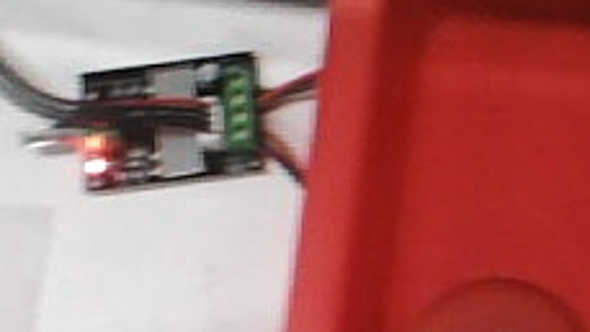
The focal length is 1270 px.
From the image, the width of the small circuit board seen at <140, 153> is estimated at 0.03 m.
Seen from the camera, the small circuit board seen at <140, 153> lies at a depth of 0.34 m.
